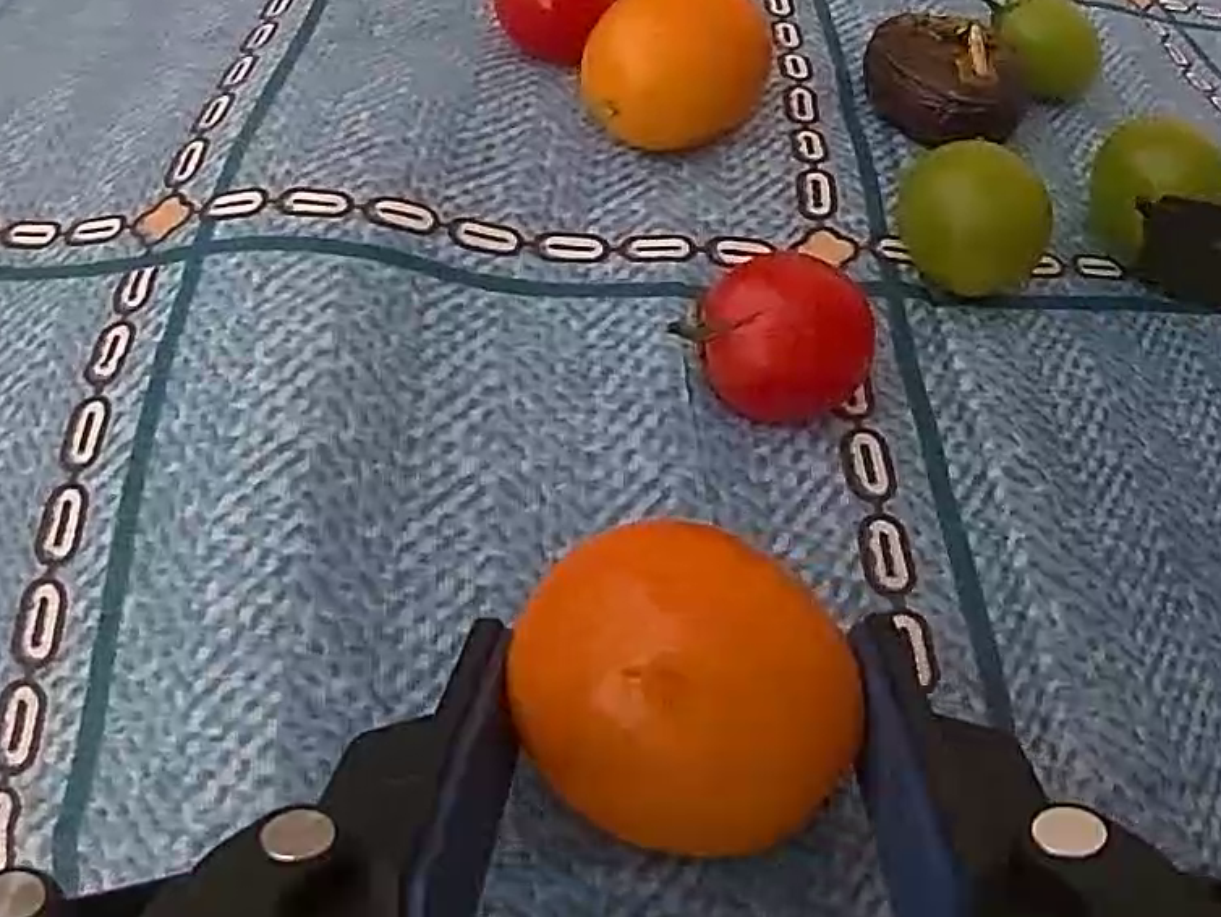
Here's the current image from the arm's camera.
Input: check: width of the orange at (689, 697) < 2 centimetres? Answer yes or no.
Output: no
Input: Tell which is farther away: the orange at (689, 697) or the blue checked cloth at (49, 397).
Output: the blue checked cloth
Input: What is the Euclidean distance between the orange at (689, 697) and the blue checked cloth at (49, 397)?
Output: ~11.6 centimetres
